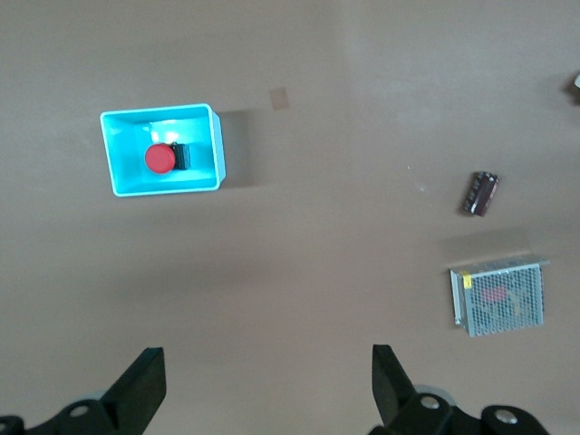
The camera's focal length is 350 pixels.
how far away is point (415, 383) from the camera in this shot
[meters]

Approximately 0.590 meters

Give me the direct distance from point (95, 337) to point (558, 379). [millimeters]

Approximately 778 millimeters

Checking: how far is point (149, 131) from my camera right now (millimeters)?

Approximately 514 millimeters

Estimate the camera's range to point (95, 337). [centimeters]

Approximately 59.1 centimeters

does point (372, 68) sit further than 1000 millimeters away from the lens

No

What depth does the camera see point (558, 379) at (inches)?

Approximately 22.7 inches

